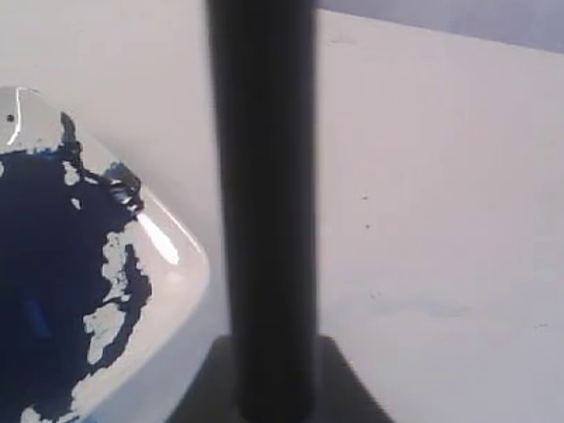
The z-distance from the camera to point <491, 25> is 60cm.
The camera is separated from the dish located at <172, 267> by 38cm.
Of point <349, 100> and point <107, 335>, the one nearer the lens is point <107, 335>.
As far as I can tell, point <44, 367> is 34cm from the camera.
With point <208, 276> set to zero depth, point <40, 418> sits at -6cm.
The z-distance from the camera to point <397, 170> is 45cm.
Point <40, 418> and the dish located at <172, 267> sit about 10cm from each other.
